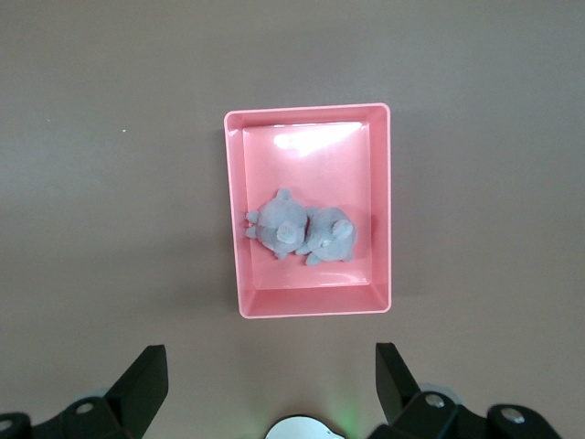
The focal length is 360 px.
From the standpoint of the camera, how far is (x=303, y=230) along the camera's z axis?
582 mm

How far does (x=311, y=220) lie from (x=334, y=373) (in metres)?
0.315

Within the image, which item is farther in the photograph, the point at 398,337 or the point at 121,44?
the point at 398,337

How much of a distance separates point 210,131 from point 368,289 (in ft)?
1.300

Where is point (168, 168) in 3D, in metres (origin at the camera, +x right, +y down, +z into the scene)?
(-0.223, -0.092, 0.626)

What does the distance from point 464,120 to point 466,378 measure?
49.1 centimetres

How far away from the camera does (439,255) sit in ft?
2.116

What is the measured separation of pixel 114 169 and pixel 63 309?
0.294 metres

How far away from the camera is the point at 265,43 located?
0.587m

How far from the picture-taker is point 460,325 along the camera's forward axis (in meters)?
0.668

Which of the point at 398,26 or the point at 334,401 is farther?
the point at 334,401

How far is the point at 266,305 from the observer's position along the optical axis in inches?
23.63

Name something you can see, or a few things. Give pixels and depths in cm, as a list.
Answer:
- toy [303,234]: 58.2 cm
- bin [237,219]: 56.7 cm

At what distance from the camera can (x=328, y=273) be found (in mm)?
655

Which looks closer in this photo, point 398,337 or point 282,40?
point 282,40

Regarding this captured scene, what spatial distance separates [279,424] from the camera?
0.699m

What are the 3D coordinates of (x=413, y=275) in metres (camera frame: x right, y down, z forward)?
(0.220, 0.101, 0.653)

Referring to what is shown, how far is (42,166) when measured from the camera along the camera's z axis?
24.71 inches
